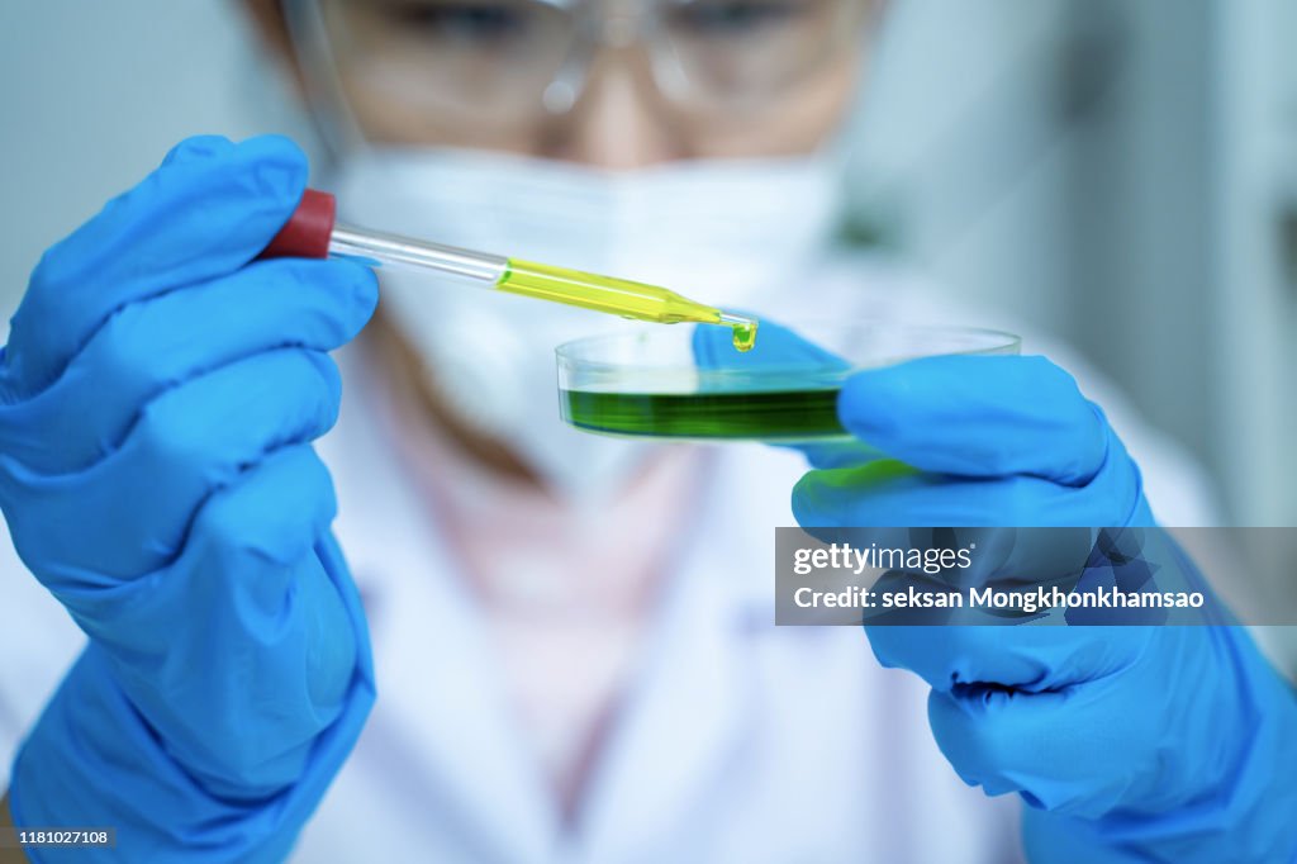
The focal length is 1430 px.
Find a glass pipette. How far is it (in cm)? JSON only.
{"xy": [495, 271], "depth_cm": 27.4}
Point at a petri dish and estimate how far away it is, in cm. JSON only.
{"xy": [739, 383], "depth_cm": 27.6}
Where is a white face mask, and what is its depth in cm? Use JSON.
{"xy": [589, 233], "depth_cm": 39.7}
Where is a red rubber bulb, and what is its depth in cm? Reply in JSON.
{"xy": [305, 228], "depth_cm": 28.2}
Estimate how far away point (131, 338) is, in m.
0.262
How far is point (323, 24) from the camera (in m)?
0.409
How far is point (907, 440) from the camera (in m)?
0.258
